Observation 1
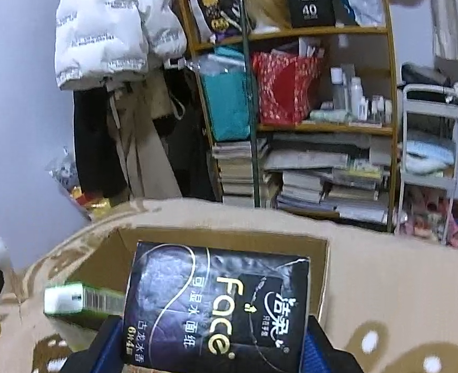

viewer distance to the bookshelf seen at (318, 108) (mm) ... 1146
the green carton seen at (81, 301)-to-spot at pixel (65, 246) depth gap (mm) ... 363
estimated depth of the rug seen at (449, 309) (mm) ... 303
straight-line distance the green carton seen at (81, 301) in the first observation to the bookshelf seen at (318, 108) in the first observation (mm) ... 1085
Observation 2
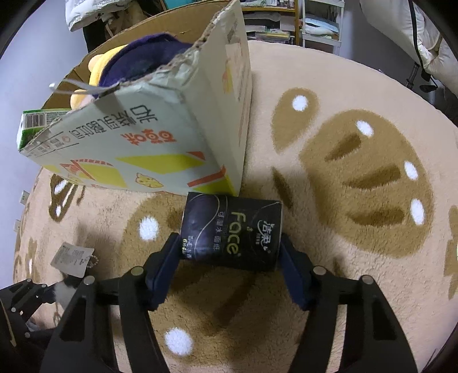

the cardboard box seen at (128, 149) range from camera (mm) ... 75
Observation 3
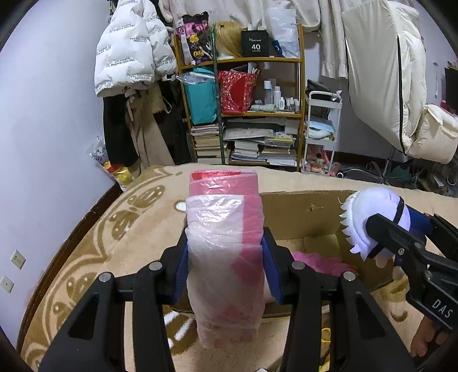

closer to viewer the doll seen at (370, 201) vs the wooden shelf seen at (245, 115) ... doll
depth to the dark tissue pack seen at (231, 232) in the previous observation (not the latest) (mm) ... 106
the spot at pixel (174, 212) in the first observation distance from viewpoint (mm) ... 640
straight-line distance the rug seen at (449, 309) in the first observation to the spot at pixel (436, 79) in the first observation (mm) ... 792
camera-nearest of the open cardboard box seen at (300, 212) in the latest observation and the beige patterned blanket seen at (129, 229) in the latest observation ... open cardboard box
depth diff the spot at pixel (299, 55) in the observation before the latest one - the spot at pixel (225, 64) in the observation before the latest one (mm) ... 147
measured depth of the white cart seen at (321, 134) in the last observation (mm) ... 867
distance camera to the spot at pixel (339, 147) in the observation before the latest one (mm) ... 134
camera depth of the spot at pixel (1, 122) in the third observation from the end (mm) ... 1059
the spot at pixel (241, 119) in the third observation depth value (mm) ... 1006
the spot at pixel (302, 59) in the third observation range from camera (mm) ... 669
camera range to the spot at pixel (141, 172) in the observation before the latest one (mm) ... 104
